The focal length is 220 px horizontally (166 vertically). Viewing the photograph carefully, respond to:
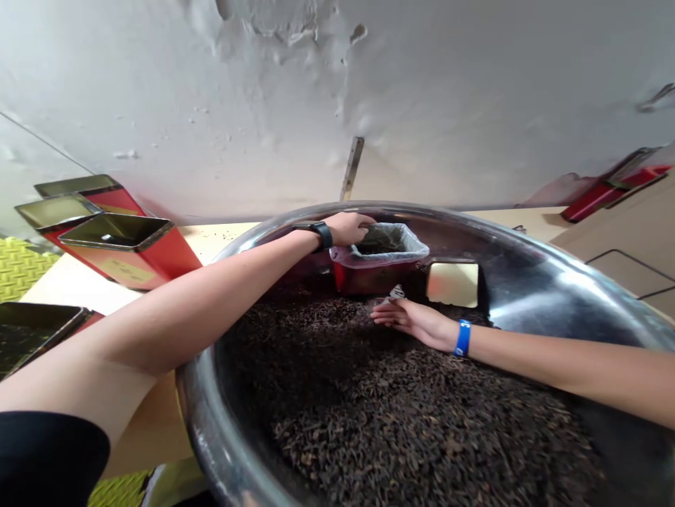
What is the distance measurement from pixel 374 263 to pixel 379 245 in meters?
0.110

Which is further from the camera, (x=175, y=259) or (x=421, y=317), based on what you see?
(x=175, y=259)

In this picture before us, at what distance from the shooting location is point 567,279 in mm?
373

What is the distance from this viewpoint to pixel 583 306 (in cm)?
35.4

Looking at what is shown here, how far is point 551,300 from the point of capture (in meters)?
0.390

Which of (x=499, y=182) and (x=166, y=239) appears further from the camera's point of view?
(x=499, y=182)

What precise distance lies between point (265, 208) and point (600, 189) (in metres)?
1.194

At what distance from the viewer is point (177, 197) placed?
1.864 feet

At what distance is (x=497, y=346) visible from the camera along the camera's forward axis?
0.276 metres

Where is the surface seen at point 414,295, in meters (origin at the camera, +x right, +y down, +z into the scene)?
(0.166, 0.121, 0.493)

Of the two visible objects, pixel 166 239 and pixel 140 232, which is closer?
pixel 166 239

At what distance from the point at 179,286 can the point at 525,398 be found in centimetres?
42.0

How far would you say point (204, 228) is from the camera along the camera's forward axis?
23.73 inches

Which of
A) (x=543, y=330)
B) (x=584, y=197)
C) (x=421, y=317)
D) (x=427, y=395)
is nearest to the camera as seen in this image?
(x=427, y=395)

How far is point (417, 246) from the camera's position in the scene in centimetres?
38.5

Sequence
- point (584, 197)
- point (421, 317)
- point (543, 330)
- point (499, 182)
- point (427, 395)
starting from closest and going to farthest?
point (427, 395)
point (421, 317)
point (543, 330)
point (499, 182)
point (584, 197)

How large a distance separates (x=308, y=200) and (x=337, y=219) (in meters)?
0.383

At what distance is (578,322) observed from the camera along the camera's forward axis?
355 millimetres

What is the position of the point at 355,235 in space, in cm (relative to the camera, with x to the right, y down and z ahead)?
(2.7, -3.6, 33.9)

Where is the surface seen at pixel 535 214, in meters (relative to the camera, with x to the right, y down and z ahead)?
(0.819, -0.215, 0.962)

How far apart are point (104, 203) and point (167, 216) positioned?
0.502 ft

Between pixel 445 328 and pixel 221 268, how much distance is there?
0.997 feet

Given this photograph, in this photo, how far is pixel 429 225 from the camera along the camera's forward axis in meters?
0.532
